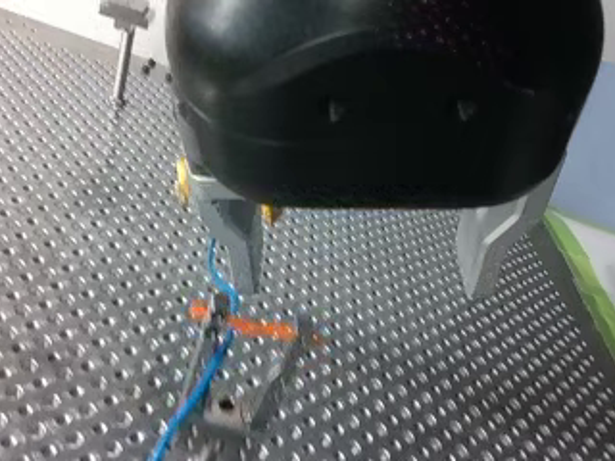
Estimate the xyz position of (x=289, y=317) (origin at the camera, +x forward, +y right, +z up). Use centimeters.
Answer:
(45.2, -1.4, -6.8)

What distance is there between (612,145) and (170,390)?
1035 millimetres

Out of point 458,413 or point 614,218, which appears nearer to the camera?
point 458,413

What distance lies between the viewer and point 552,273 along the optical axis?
0.671m

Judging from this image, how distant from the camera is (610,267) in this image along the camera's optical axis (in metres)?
0.746

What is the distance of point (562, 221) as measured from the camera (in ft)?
2.715

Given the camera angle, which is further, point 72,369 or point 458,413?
point 458,413

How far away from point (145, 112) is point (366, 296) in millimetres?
335

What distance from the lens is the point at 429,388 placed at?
438 millimetres

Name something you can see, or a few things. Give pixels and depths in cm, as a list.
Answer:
- post clip [239, 329]: 42.2 cm

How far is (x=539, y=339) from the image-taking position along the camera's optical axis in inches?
21.53

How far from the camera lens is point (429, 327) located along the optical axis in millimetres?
504

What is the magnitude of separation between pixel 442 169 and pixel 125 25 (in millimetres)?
561

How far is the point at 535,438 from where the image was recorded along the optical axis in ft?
1.418

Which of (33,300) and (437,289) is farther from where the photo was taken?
(437,289)

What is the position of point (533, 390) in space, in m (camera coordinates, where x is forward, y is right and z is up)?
(0.479, 0.187, -0.133)

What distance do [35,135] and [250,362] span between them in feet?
1.013

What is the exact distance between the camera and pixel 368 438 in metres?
0.383
